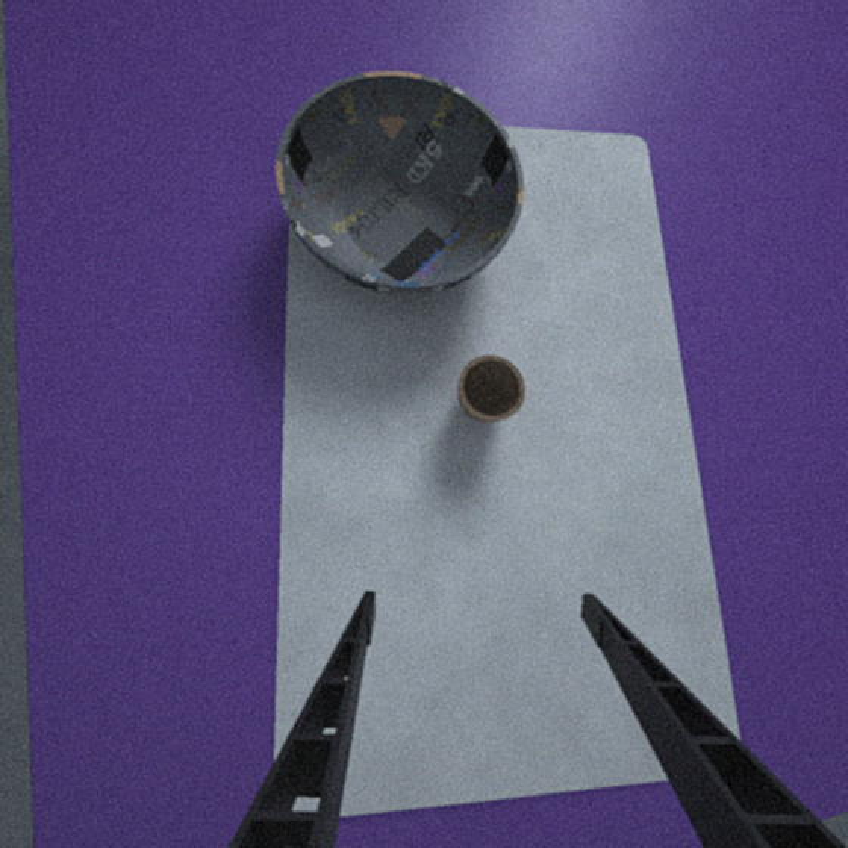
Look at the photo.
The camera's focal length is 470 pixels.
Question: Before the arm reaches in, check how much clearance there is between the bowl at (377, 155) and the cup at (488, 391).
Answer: About 5.1 cm

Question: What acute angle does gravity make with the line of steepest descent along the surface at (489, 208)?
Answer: About 47 degrees

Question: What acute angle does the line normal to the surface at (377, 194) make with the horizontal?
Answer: About 90 degrees

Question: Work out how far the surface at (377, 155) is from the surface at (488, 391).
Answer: About 20.2 cm

